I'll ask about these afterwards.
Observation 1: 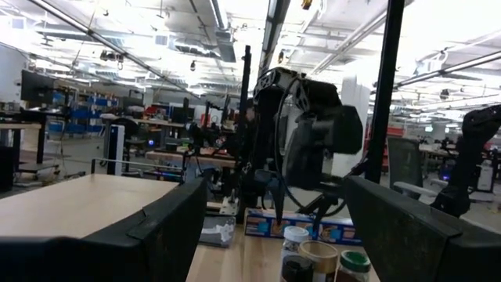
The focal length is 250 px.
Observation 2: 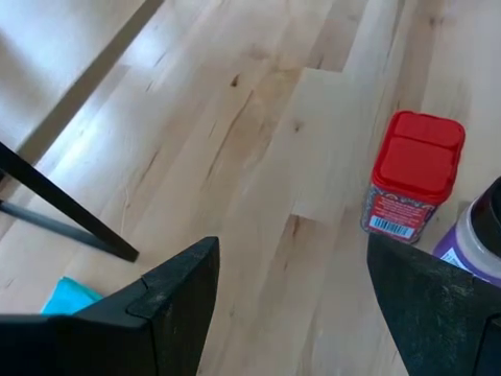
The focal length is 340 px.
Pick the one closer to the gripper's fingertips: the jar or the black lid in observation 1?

black lid

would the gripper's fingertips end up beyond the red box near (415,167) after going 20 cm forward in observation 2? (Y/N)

Y

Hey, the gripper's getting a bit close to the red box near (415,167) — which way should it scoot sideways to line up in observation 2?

right

